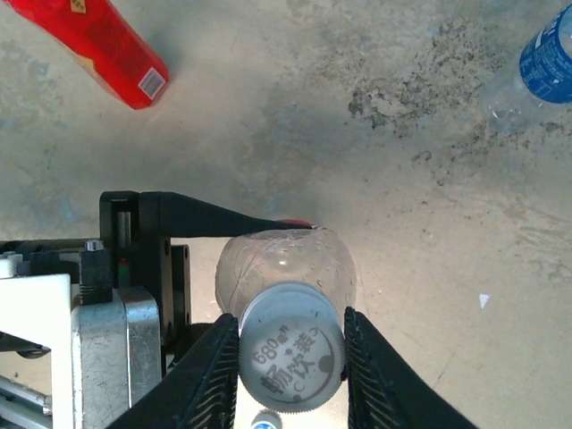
Distance check: which is closer to the gripper's fingertips, the small white scrap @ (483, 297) or the white cap @ (292, 349)?
Answer:
The white cap
Which way along the image's horizontal axis does the all-red bottle need to go to meet the small white scrap? Reply with left or right.
Answer:
Right
Compared with the all-red bottle, is the white cap @ (292, 349) farther from the camera or closer to it?
Answer:
Closer
Relative to the photo, should the all-red bottle be pushed down or up so it arrives at the white cap @ (292, 349)?
Answer:
Down
